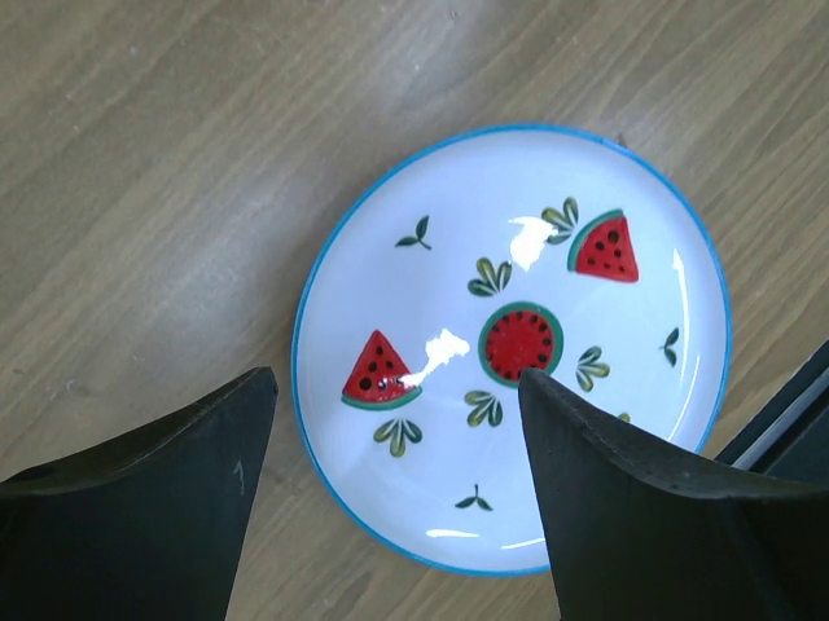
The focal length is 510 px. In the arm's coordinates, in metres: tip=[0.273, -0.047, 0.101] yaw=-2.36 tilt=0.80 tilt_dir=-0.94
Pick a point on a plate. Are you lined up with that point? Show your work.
Plate: at (520, 246)
Spot straight below the gripper: (377, 343)
Error right in the image ≈ 0.065 m
Error up in the image ≈ 0.043 m
Image right, in the arm's axes = (cos(yaw), sin(yaw)) = (cos(-2.36), sin(-2.36)) = (-0.710, -0.704)
Image up, in the arm's axes = (-sin(yaw), cos(yaw)) = (0.704, -0.710)
Move = error right * image right + error up * image up = 0.065 * (-0.710, -0.704) + 0.043 * (0.704, -0.710) = (-0.016, -0.076) m
Target = tip + move = (0.273, -0.047) + (-0.016, -0.076) = (0.257, -0.123) m
Length of the move = sqrt((-0.016)^2 + (-0.076)^2) = 0.078 m
Lined up (within 0.02 m)? 0.078 >= 0.02, so no
